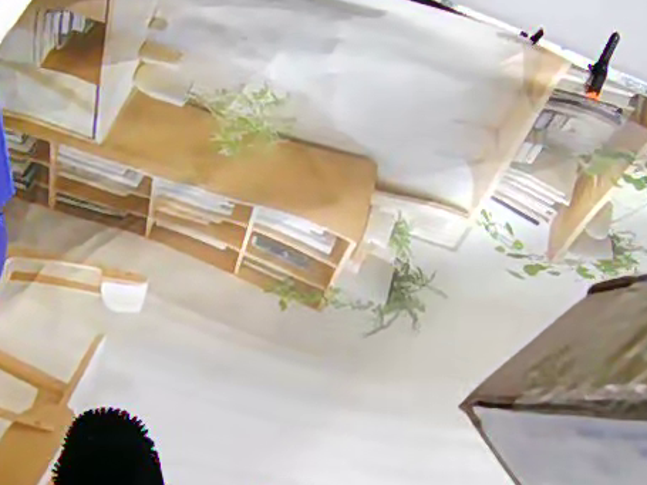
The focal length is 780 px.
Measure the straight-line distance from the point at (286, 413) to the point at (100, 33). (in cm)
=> 62.6 cm
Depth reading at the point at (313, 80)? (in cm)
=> 113.3 cm
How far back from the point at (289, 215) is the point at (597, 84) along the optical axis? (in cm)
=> 31.3 cm
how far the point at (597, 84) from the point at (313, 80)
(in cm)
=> 47.3 cm
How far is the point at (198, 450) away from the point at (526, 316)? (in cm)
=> 42.7 cm
